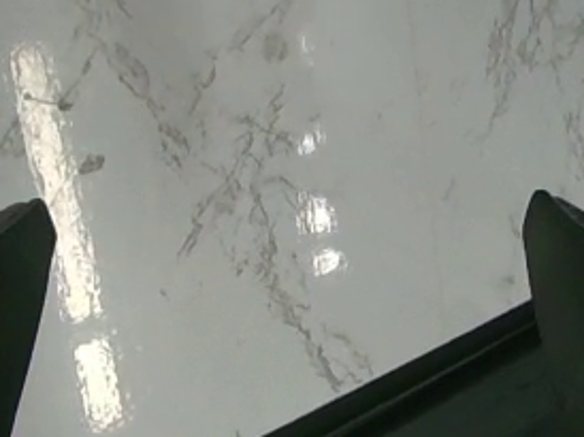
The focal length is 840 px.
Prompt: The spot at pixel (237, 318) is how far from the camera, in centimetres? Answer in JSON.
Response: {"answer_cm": 36.5}

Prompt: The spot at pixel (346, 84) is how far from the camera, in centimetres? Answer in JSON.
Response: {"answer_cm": 37.6}

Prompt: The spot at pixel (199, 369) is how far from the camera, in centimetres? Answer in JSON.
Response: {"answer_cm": 35.8}

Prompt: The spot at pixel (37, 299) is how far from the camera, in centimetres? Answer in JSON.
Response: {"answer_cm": 14.3}

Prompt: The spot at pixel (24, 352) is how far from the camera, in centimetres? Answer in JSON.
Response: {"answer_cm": 13.8}

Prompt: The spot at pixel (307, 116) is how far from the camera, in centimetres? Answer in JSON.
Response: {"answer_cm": 36.7}

